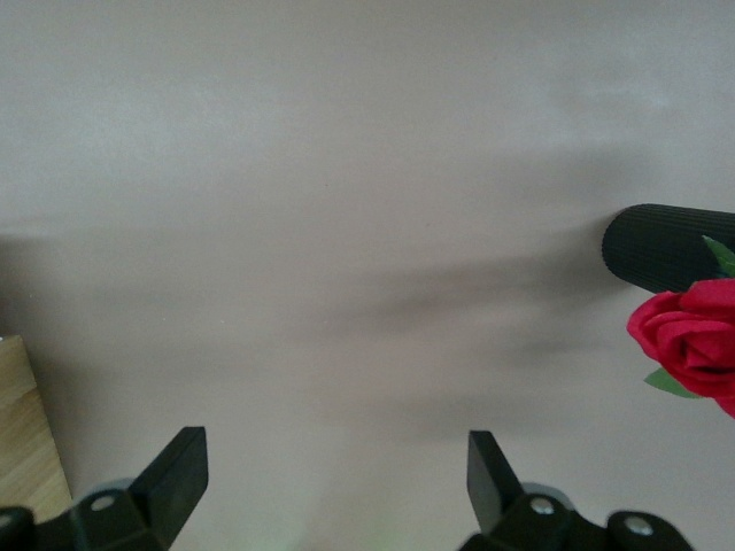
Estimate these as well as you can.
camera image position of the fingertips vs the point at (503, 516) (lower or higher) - Higher.
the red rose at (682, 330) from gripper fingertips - 0.166 m.
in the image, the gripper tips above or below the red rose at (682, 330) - Below.
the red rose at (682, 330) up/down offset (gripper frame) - Up: 0.030 m.
